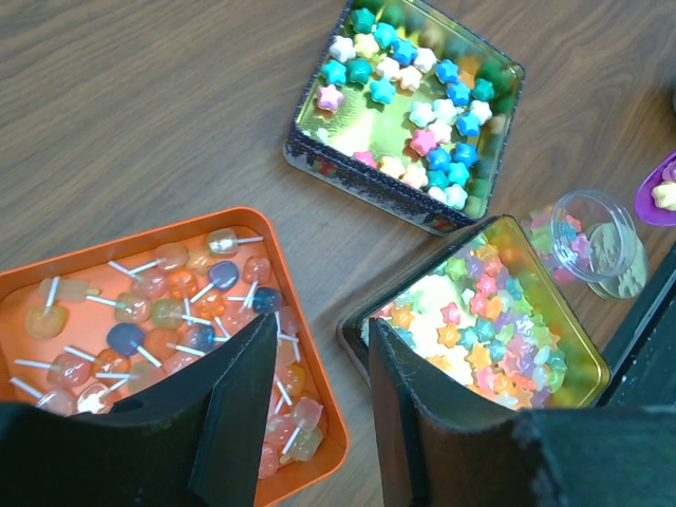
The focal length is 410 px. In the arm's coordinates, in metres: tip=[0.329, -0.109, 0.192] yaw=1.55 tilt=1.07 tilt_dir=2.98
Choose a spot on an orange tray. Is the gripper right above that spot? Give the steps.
Orange tray: pixel (90, 321)
Spot straight below the gripper: (270, 335)
Gap right in the picture ≈ -0.124 m
Gap up in the picture ≈ 0.007 m
Picture right, in the arm's axes = (cos(yaw), sin(yaw)) = (cos(1.55), sin(1.55)) = (0.021, 1.000)
Picture up, in the arm's axes = (-sin(yaw), cos(yaw)) = (-1.000, 0.021)
Move = gap right * picture right + gap up * picture up = -0.124 * (0.021, 1.000) + 0.007 * (-1.000, 0.021) = (-0.010, -0.124) m
New position = tip + move = (0.329, -0.109) + (-0.010, -0.124) = (0.319, -0.233) m
Distance to move = sqrt((-0.010)^2 + (-0.124)^2) = 0.124 m
Lined up (within 0.02 m)? 0.124 >= 0.02, so no
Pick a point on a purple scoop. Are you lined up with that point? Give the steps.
Purple scoop: pixel (658, 217)
Spot straight below the gripper: (270, 335)
Gap right in the picture ≈ 0.281 m
Gap up in the picture ≈ 0.090 m
Picture right, in the arm's axes = (cos(yaw), sin(yaw)) = (cos(1.55), sin(1.55)) = (0.021, 1.000)
Picture up, in the arm's axes = (-sin(yaw), cos(yaw)) = (-1.000, 0.021)
Move = gap right * picture right + gap up * picture up = 0.281 * (0.021, 1.000) + 0.090 * (-1.000, 0.021) = (-0.084, 0.283) m
New position = tip + move = (0.329, -0.109) + (-0.084, 0.283) = (0.245, 0.174) m
Distance to move = sqrt((-0.084)^2 + 0.283^2) = 0.295 m
Lined up (within 0.02 m)? 0.295 >= 0.02, so no
